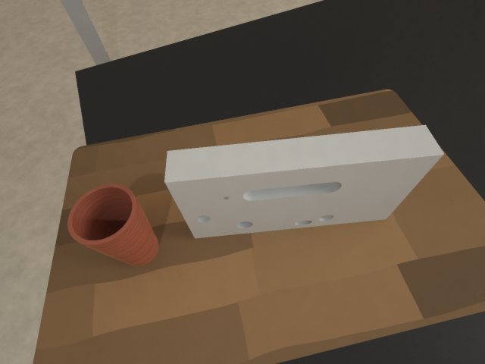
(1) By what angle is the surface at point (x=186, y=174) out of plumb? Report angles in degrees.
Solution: around 90°
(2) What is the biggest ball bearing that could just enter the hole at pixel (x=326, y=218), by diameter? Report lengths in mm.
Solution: around 15 millimetres
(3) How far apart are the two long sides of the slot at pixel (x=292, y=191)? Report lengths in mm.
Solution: around 18 millimetres
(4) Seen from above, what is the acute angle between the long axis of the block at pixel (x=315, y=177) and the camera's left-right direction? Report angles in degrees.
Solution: around 5°
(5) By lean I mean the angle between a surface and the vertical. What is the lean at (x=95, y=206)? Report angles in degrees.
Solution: around 5°
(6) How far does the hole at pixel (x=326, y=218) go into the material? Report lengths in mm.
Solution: around 3 millimetres
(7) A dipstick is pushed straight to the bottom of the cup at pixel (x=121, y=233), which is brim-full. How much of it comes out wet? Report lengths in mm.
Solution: around 84 millimetres
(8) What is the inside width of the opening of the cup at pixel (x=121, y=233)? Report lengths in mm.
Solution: around 50 millimetres
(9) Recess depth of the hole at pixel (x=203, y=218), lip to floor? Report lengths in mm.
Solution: around 5 millimetres
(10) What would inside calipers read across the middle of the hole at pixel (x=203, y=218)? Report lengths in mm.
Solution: around 15 millimetres
